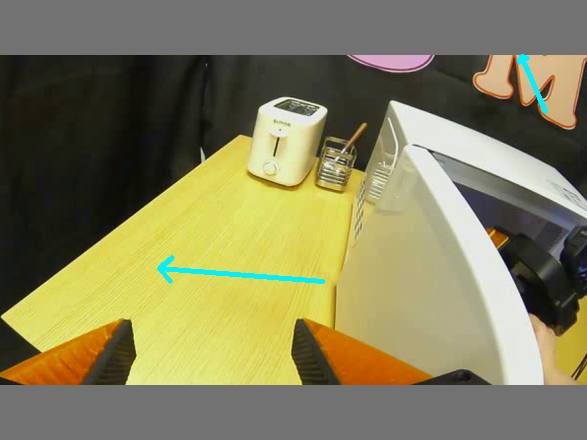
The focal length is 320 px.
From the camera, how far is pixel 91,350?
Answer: 95 mm
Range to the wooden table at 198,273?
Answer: 390 mm
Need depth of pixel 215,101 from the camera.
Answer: 815 mm
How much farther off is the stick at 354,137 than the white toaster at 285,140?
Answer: 132 mm
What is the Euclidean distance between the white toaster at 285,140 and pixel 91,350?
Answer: 541 mm
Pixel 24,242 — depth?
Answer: 410 mm
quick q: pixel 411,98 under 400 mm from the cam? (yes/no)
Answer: no
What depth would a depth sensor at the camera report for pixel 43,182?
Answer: 410 mm
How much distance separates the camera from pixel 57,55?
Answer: 328 mm
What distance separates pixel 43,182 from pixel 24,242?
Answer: 134 mm
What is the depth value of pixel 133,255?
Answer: 378 mm
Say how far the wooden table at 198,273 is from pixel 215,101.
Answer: 636 mm
